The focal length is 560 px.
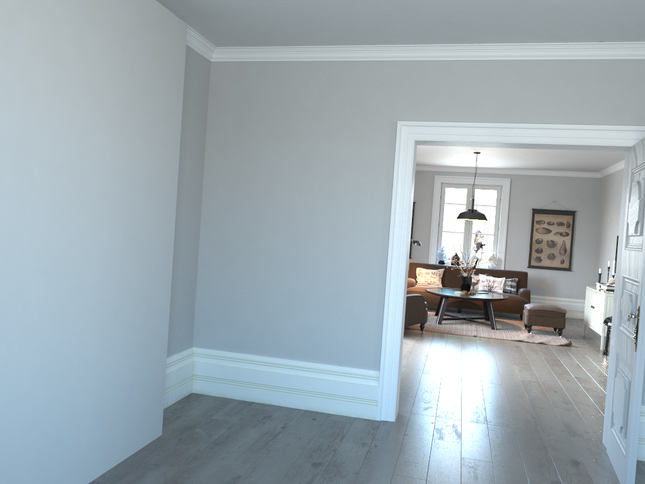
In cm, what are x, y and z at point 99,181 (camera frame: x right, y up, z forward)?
(-111, 28, 278)

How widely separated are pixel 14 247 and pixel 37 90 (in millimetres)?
662

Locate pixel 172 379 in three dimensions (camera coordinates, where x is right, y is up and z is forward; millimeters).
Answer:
(-1110, -1043, 4143)

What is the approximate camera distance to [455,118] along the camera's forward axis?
401 cm

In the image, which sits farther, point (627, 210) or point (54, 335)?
point (627, 210)

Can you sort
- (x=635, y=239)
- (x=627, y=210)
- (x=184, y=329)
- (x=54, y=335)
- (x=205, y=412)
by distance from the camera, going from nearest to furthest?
(x=54, y=335) < (x=635, y=239) < (x=627, y=210) < (x=205, y=412) < (x=184, y=329)

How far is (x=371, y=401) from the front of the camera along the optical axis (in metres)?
4.12

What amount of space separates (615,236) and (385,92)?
6703 millimetres

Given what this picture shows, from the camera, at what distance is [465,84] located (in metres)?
3.99

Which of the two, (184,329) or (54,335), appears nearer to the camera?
(54,335)

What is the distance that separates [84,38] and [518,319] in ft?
28.6

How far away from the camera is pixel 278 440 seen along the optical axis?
3.60 m

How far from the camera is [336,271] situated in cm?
423

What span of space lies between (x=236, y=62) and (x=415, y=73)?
1.41m

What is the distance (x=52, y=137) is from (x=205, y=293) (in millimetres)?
2237

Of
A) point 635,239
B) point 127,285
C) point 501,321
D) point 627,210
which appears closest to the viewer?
point 127,285

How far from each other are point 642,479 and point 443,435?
3.98 feet

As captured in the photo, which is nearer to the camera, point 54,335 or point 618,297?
point 54,335

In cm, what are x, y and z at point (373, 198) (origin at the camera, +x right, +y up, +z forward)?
(38, 30, 415)

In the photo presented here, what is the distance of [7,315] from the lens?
7.45 feet

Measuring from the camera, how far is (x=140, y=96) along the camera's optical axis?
3072 millimetres

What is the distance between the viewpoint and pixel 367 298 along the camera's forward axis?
4.17m

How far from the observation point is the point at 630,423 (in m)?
3.15
